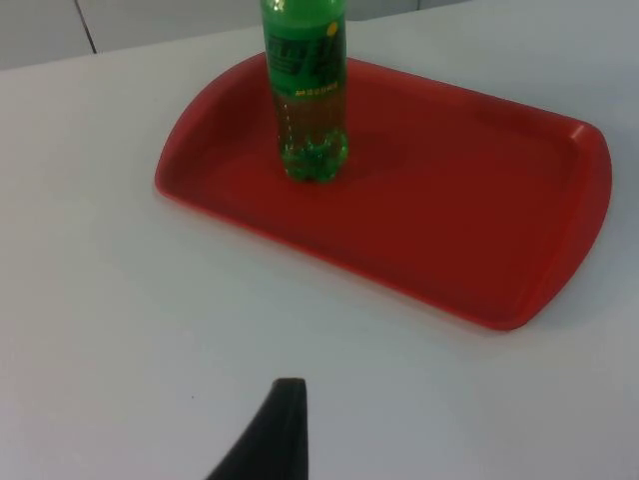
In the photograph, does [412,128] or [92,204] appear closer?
[92,204]

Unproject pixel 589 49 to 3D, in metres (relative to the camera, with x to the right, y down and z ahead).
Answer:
(0.292, -0.221, 0.678)

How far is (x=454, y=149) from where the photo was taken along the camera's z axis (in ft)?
1.896

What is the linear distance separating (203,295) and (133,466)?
137 millimetres

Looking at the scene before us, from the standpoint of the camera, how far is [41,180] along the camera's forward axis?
1.881ft

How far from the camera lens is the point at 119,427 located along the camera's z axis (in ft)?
1.362

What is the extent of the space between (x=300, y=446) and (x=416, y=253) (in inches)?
16.26

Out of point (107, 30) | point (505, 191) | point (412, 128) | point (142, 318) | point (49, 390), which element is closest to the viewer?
point (49, 390)

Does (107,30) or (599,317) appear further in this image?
(107,30)

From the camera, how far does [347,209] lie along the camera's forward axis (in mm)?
533

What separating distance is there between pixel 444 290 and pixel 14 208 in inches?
15.08

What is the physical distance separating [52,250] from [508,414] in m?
0.382

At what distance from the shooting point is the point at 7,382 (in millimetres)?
440

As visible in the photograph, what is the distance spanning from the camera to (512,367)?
433 millimetres

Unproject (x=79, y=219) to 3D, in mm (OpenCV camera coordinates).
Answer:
(-214, -28, 540)

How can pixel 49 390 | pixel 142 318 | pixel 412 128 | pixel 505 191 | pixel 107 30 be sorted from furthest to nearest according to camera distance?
1. pixel 107 30
2. pixel 412 128
3. pixel 505 191
4. pixel 142 318
5. pixel 49 390

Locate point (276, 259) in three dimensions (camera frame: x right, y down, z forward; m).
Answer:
(-0.039, 0.007, 0.503)

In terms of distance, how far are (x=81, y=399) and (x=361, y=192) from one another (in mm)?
281

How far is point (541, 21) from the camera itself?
2.353 feet

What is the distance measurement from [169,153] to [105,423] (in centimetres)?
24.9

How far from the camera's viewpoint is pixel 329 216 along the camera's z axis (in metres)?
0.528

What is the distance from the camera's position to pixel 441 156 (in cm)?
57.2

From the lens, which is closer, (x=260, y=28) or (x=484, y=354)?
(x=484, y=354)
